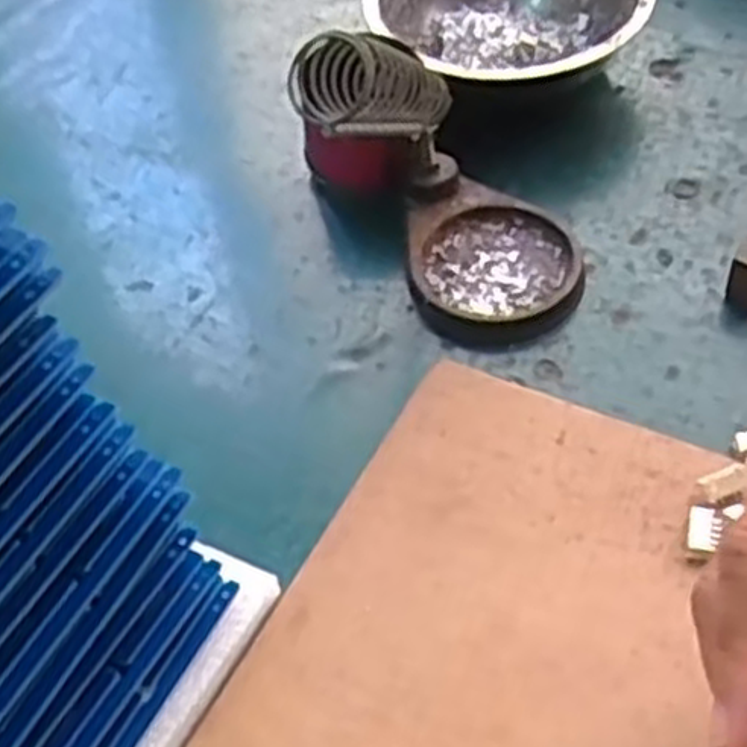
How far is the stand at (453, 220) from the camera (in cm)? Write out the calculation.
Opposite edges: (303, 43), (544, 333)
Actual size ≈ 14.0 cm
Size in the image = sqrt((544 - 303)^2 + (333 - 43)^2) = 377 px
Focal length ≈ 1060 px
Distance = focal length * actual size / size in the image = 1060 * 14.0 / 377 = 39.4 cm
